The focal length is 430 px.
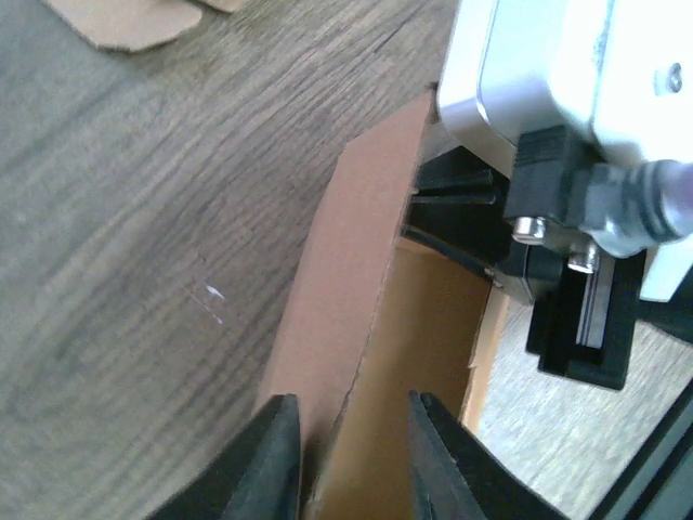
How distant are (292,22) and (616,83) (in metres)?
0.272

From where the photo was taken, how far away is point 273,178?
0.269 metres

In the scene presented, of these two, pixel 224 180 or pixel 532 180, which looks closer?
pixel 532 180

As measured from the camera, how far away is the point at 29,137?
0.260 m

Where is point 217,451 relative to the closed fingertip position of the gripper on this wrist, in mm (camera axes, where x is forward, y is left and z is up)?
(150, 79, -74)

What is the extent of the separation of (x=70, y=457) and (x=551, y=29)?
11.68 inches

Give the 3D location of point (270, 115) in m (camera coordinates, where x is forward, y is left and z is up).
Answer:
(0.274, 0.052, 0.096)

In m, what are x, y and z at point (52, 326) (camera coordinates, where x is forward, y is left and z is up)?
(0.247, 0.176, -0.037)

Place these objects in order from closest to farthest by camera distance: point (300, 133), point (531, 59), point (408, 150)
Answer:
point (531, 59)
point (408, 150)
point (300, 133)

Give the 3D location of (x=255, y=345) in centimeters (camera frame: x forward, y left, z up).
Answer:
(25.5, 5.8, -4.9)

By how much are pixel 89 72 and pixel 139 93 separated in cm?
3.5

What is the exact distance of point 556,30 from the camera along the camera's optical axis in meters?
0.062

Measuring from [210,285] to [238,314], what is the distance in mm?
25

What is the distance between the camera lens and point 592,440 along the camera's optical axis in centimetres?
26.4

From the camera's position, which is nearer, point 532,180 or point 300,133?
point 532,180

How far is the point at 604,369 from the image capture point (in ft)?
0.348

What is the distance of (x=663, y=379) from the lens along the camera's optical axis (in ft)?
0.895

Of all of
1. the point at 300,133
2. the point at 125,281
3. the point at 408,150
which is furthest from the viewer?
the point at 300,133

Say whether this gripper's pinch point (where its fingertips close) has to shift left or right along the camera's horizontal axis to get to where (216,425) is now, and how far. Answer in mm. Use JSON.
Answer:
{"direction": "left", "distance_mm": 80}

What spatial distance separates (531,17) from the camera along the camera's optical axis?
0.217ft

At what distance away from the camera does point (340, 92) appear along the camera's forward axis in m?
0.279

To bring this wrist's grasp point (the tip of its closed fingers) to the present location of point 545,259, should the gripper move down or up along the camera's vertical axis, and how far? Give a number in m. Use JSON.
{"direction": "up", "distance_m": 0.036}

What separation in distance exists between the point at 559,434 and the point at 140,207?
0.971ft

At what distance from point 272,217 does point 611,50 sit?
8.76 inches

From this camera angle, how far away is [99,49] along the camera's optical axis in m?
0.270

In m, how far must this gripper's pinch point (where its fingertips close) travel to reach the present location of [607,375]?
0.065

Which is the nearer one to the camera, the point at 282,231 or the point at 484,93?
the point at 484,93
